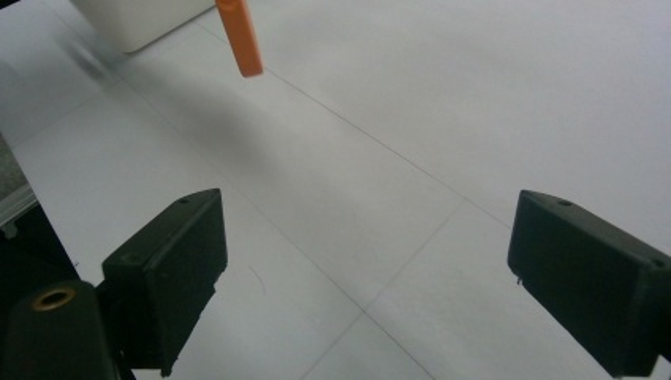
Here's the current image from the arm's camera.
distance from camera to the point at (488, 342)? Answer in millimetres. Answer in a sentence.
The range from the camera to the point at (488, 342) is 169 mm.
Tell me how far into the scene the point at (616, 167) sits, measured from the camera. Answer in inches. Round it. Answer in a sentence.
The z-distance from the camera to the point at (616, 167) is 8 in.
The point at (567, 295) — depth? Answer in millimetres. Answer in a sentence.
The point at (567, 295) appears at a camera distance of 78 mm.
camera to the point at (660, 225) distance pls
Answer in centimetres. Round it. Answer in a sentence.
The point at (660, 225) has a depth from the camera of 19 cm.
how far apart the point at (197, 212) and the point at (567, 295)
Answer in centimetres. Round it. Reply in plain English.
Straight-line distance, the point at (197, 212) to the point at (567, 295): 9 cm.
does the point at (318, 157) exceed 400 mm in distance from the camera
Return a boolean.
False
